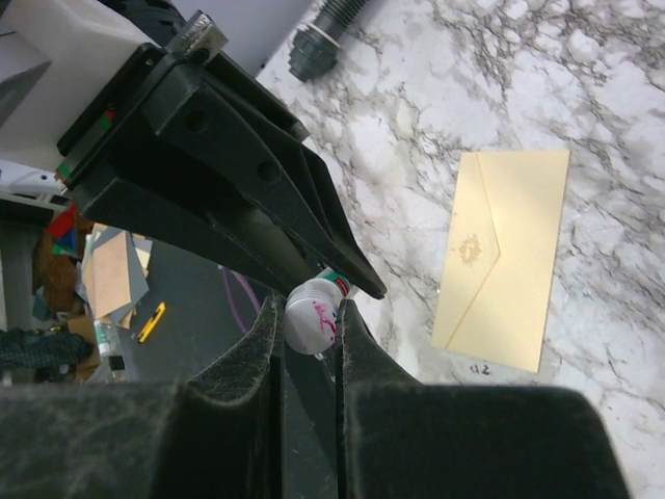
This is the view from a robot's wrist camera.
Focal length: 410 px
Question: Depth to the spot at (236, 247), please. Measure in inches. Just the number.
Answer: 6.5

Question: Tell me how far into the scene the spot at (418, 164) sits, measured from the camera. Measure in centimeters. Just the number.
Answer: 49.5

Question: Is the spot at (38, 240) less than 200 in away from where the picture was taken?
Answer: Yep.

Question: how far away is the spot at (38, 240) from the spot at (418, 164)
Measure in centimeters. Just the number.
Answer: 296.9

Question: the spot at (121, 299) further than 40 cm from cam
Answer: Yep.

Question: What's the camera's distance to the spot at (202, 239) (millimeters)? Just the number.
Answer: 160

